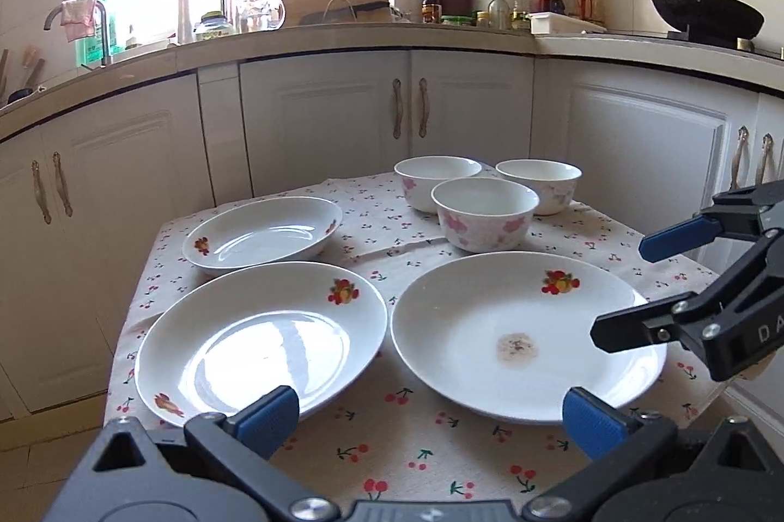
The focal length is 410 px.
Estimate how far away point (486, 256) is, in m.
0.324
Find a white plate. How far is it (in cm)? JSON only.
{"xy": [307, 327], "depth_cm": 29.7}
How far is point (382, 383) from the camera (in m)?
0.248
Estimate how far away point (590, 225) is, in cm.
45.8
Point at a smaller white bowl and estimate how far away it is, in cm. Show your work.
Location: (464, 219)
Endpoints: (438, 216), (533, 213)
Apparent span = √((533 − 438)² + (216 − 213)²) = 95 px
Real span ≈ 8.8 cm
Depth = focal length × real span / apparent span = 410 × 8.8 / 95 = 38.0 cm
